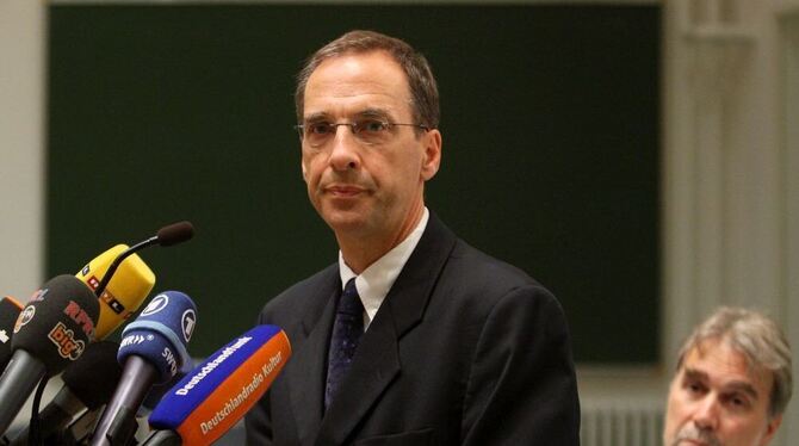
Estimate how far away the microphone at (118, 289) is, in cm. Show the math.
Edge pixels: (93, 335), (155, 280)
True size across the line of sight ≈ 8.5 cm
Size in pixels = sqrt((155 - 93)^2 + (335 - 280)^2) = 83 px
Focal length ≈ 3820 px
Depth = focal length * true size / size in pixels = 3820 * 8.5 / 83 = 391.2 cm
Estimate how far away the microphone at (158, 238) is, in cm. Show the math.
Edge pixels: (95, 289), (192, 226)
True size across the line of sight ≈ 11.8 cm
Size in pixels = sqrt((192 - 95)^2 + (289 - 226)^2) = 116 px
Depth = focal length * true size / size in pixels = 3820 * 11.8 / 116 = 388.6 cm
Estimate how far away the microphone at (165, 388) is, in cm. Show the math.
Edge pixels: (195, 358), (138, 415)
True size across the line of sight ≈ 8.5 cm
Size in pixels = sqrt((195 - 138)^2 + (415 - 358)^2) = 81 px
Depth = focal length * true size / size in pixels = 3820 * 8.5 / 81 = 400.9 cm
